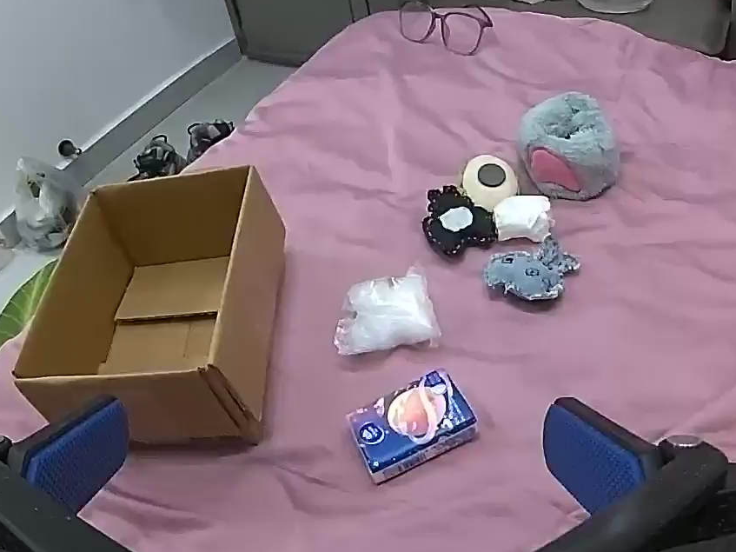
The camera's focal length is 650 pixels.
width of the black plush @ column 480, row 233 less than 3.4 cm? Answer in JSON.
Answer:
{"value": false}
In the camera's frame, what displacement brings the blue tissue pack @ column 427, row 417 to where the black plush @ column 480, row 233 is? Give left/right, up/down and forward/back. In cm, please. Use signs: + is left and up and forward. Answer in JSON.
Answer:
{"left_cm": -6.0, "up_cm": 11.5, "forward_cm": 12.5}
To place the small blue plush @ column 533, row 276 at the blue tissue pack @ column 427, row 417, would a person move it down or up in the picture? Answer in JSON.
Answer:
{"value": "down"}
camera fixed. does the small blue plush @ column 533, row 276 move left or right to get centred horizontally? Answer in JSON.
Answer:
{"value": "left"}
